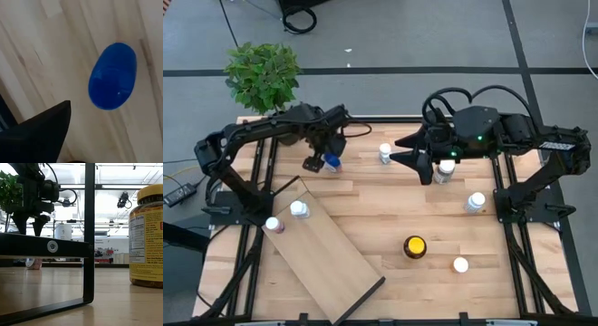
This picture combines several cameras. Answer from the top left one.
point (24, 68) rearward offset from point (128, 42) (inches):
2.1
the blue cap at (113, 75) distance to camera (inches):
4.7
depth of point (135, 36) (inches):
7.4
